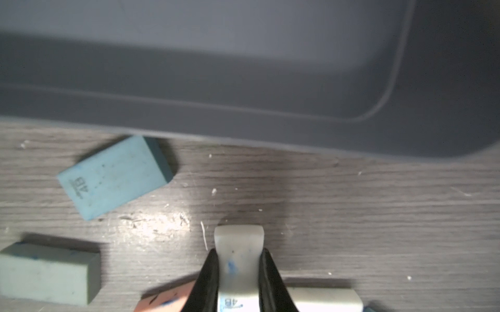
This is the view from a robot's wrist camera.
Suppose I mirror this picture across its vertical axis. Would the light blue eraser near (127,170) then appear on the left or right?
right

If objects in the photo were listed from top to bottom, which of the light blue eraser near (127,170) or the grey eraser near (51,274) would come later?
the grey eraser

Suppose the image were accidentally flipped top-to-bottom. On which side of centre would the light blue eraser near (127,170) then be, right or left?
left

